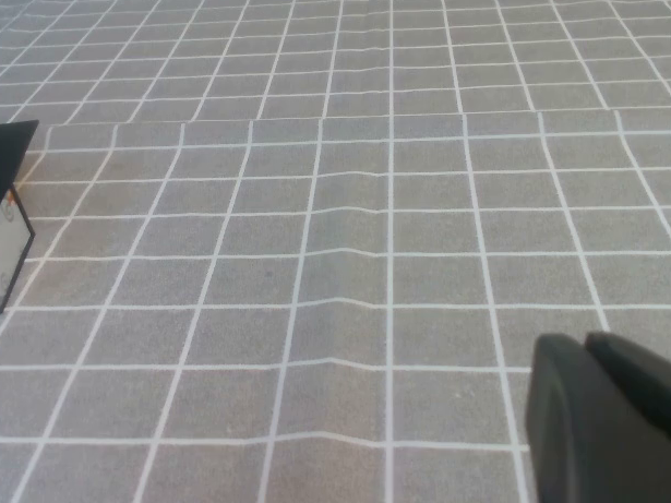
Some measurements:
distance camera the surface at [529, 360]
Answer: 12 in.
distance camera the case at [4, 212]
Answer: 15 in.
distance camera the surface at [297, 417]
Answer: 11 in.
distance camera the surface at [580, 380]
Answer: 4 in.
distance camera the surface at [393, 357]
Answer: 12 in.
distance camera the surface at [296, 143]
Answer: 19 in.
